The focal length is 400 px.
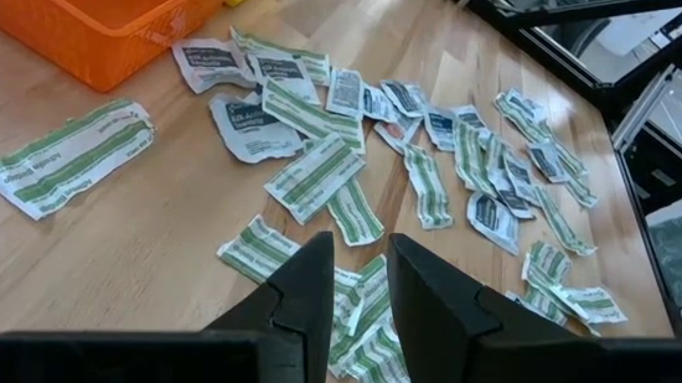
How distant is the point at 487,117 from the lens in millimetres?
474

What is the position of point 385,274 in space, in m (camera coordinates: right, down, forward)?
(0.028, 0.053, 0.257)

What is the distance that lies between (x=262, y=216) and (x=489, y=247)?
0.196 metres

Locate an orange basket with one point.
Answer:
[110,16]

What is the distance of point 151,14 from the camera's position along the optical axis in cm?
20.1

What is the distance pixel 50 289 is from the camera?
165 millimetres

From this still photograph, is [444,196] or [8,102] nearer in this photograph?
[8,102]

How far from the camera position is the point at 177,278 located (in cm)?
19.4

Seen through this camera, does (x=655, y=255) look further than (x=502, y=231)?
Yes

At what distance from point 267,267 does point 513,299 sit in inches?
7.83

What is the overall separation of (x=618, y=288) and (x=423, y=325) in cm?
42.1

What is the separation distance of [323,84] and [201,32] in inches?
4.10

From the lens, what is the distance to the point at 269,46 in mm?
333

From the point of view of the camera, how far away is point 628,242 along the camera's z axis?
1.567ft

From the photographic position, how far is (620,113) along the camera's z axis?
695 millimetres

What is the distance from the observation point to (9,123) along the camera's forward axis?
0.629 ft

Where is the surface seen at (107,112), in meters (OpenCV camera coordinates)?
(-0.134, -0.045, 0.222)
